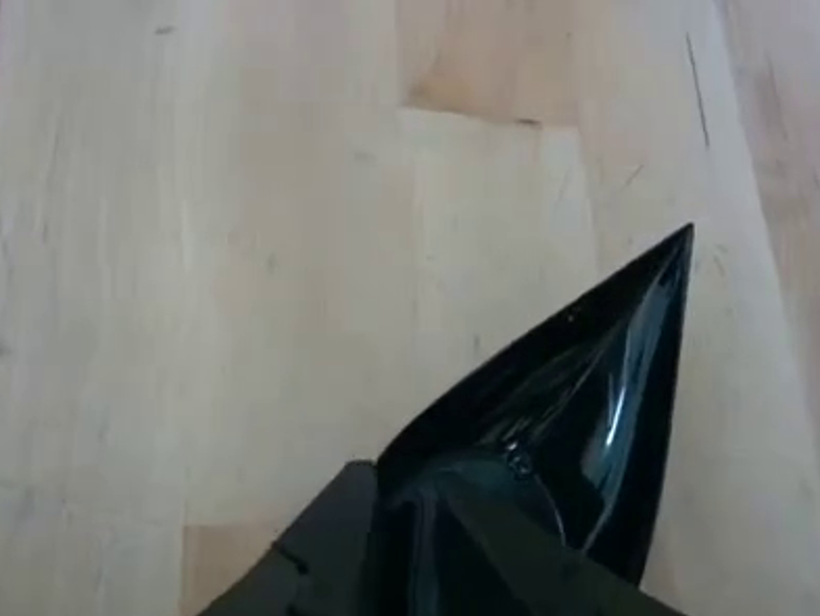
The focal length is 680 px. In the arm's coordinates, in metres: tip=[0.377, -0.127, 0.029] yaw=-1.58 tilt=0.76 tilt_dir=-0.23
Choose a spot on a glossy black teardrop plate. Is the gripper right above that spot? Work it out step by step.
Glossy black teardrop plate: at (574, 416)
Where the gripper would land: (412, 497)
Gap right in the image ~ 0.026 m
Gap up in the image ~ 0.013 m
Image right, in the arm's axes = (cos(yaw), sin(yaw)) = (cos(-1.58), sin(-1.58)) = (-0.009, -1.000)
Image up, in the arm's axes = (-sin(yaw), cos(yaw)) = (1.000, -0.009)
Move = gap right * image right + gap up * image up = 0.026 * (-0.009, -1.000) + 0.013 * (1.000, -0.009) = (0.013, -0.026) m
New position = tip + move = (0.377, -0.127) + (0.013, -0.026) = (0.390, -0.153) m
Length of the move = sqrt(0.013**2 + (-0.026)**2) = 0.029 m
Lined up (within 0.02 m)? 0.029 >= 0.02, so no
